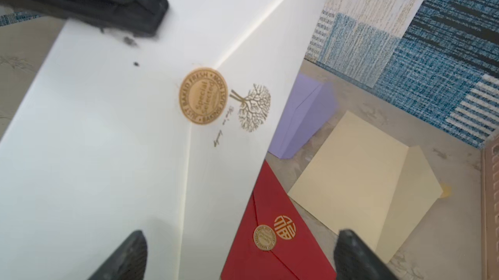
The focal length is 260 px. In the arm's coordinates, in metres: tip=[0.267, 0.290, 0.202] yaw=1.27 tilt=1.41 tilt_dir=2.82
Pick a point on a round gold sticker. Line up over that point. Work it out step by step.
Round gold sticker: at (203, 102)
Going straight down, the gripper lands: below the picture
Offset right in the picture ≈ -0.023 m
Offset up in the picture ≈ 0.059 m
Picture right, in the arm's axes = (cos(yaw), sin(yaw)) = (cos(1.27), sin(1.27)) = (0.296, 0.955)
Picture up, in the arm's axes = (-sin(yaw), cos(yaw)) = (-0.955, 0.296)
Move = offset right · picture right + offset up · picture up = -0.023 · (0.296, 0.955) + 0.059 · (-0.955, 0.296) = (-0.063, -0.005) m
New position = tip + move = (0.267, 0.290) + (-0.063, -0.005) = (0.204, 0.285) m
Distance to move = √((-0.063)² + (-0.005)²) = 0.063 m
Already lined up (within 0.02 m)? 0.063 ≥ 0.02, so no
